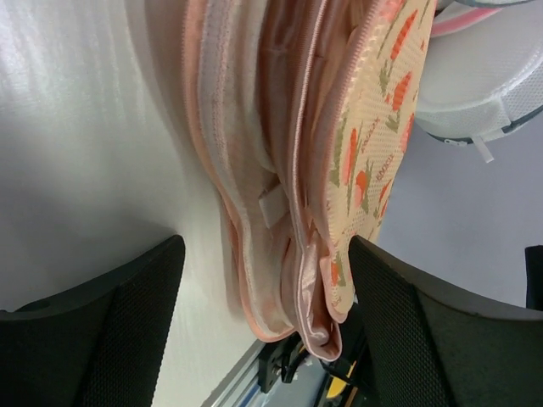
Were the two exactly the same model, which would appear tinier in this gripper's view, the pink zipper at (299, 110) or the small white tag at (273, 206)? The small white tag
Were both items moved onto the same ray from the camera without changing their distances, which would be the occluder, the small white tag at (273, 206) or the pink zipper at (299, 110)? The pink zipper
